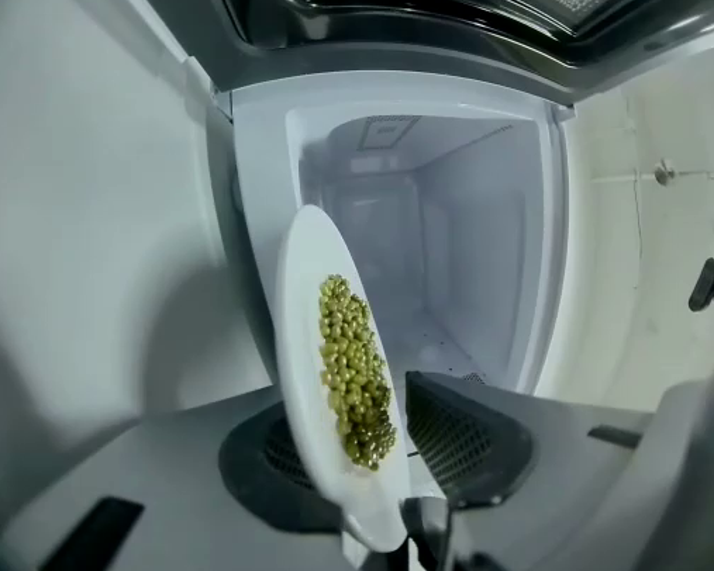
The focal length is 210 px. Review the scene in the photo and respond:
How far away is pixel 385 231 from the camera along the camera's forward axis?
39.0 centimetres

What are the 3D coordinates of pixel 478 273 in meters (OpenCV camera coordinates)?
(0.151, -0.014, 0.241)

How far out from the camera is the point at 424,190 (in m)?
0.350

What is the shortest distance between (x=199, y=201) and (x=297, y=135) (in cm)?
7.7

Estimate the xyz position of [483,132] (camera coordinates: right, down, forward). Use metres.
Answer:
(0.114, -0.139, 0.146)

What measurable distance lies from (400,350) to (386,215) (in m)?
0.241

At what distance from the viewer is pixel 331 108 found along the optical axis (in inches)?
4.24

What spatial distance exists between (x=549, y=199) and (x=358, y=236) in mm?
310

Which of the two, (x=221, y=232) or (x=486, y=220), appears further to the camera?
(x=486, y=220)

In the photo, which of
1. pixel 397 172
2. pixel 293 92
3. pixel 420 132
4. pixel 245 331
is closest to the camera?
pixel 293 92

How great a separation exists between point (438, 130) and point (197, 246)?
0.764ft

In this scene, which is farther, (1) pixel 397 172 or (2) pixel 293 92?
(1) pixel 397 172

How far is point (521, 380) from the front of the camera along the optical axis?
173mm

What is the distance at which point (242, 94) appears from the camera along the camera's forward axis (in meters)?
0.087

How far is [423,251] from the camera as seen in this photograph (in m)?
0.401

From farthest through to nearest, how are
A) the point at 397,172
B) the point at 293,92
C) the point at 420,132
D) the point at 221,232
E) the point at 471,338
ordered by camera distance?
the point at 397,172 → the point at 471,338 → the point at 420,132 → the point at 221,232 → the point at 293,92

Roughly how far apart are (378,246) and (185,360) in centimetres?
35.7

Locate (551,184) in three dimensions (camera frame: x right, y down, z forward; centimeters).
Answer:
(14.9, -7.6, 11.5)

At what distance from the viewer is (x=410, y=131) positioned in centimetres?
20.6

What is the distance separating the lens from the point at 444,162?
25.6 cm

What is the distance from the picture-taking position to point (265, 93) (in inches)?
3.47

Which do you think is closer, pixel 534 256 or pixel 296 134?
pixel 296 134

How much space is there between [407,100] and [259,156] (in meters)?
0.098
